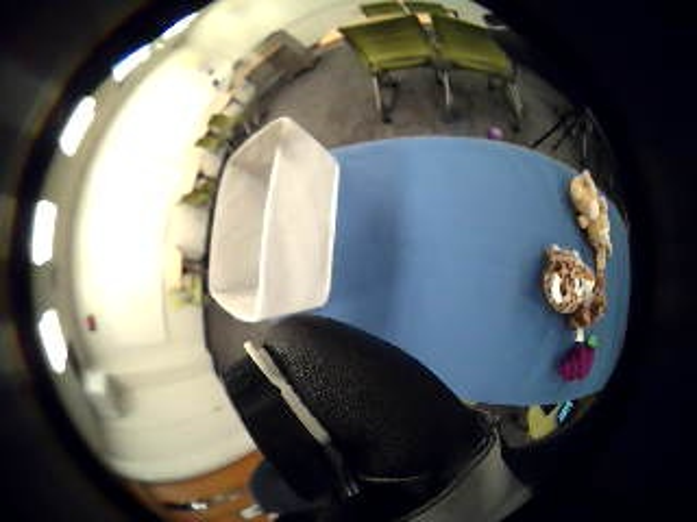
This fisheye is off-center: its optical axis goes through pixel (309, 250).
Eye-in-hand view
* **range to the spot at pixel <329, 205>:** 13 inches
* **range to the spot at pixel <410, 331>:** 9 inches
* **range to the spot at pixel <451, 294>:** 8 inches
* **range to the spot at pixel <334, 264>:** 14 inches
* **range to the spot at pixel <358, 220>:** 13 inches
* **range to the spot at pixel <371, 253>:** 12 inches
